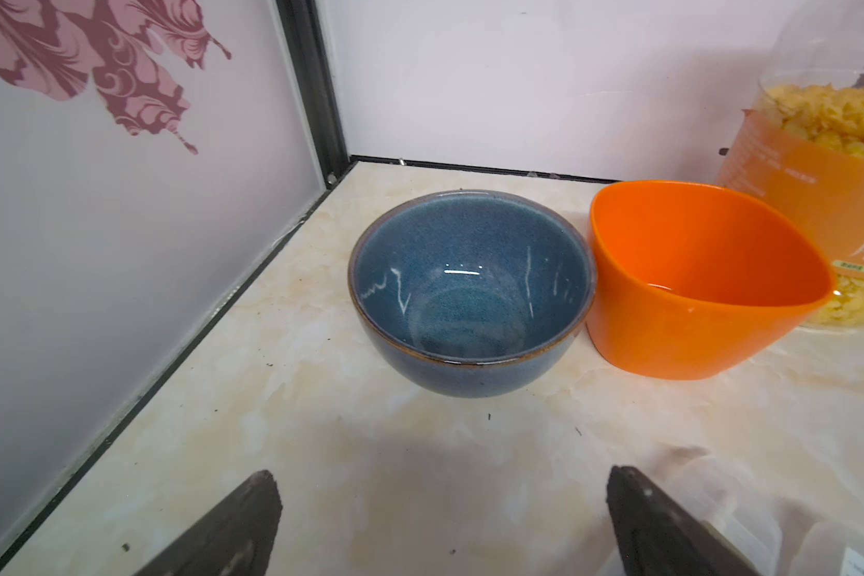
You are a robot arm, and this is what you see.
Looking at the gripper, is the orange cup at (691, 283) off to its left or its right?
right
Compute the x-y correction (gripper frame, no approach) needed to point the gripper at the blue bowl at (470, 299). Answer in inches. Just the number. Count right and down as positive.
(0.9, 1.0)
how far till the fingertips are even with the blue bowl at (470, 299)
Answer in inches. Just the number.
6.3
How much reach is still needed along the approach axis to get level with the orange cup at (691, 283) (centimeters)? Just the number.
16.1
